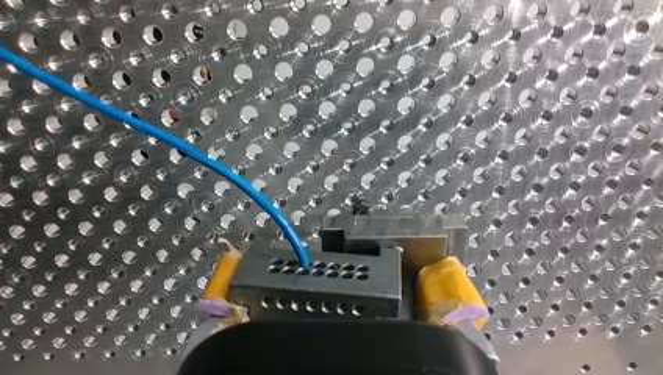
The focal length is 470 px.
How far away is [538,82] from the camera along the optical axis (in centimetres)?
23.6

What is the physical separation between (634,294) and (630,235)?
44 millimetres

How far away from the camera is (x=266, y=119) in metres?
0.243

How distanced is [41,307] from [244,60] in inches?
7.90

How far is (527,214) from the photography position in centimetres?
26.7

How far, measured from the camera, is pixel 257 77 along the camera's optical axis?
23.4 centimetres

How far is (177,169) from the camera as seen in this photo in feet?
0.835

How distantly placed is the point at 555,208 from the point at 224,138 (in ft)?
0.614

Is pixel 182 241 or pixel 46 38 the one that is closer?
pixel 46 38

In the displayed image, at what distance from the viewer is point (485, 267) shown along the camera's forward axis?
0.925 feet

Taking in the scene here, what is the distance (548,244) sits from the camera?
275 millimetres

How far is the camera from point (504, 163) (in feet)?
0.835

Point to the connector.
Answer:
(313, 275)

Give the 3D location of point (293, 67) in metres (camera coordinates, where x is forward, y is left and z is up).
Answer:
(0.232, 0.020, 0.066)

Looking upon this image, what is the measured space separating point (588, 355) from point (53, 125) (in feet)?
1.145

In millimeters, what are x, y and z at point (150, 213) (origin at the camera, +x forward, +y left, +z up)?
(265, 103, -7)
